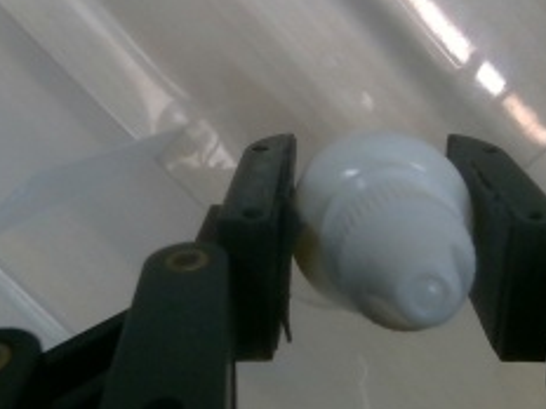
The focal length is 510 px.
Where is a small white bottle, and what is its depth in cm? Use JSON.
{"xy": [382, 229], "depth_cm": 7.3}
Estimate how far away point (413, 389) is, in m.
0.195
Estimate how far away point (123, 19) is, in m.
0.173
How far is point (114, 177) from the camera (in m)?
0.181
